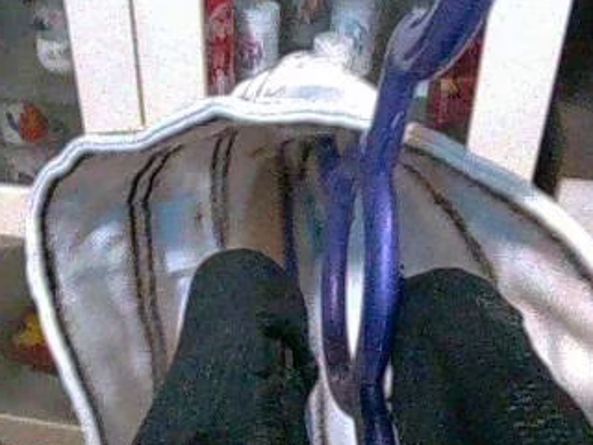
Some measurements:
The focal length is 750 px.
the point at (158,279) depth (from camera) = 15.0 cm.
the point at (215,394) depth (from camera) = 6.7 cm.
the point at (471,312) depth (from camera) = 8.1 cm.
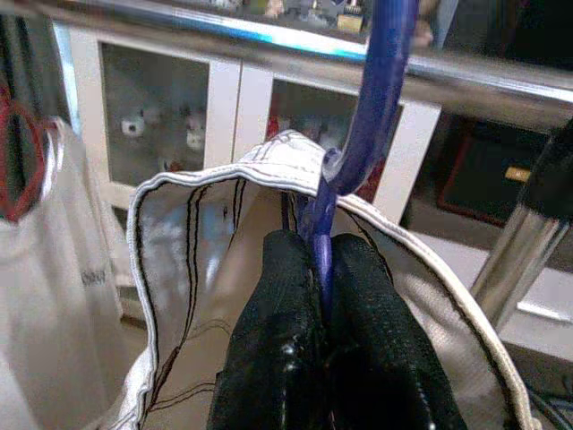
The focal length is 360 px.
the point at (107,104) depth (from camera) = 81.1 cm.
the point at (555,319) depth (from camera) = 78.2 cm.
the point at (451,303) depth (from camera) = 8.6 cm.
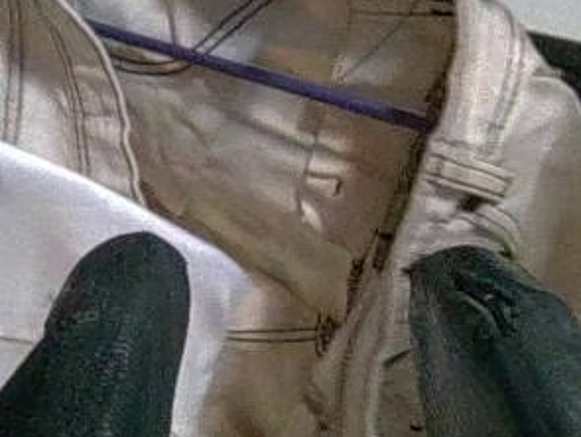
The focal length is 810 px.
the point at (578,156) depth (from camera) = 30.2 cm.
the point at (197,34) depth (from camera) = 34.6 cm.
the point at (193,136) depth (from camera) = 36.4 cm.
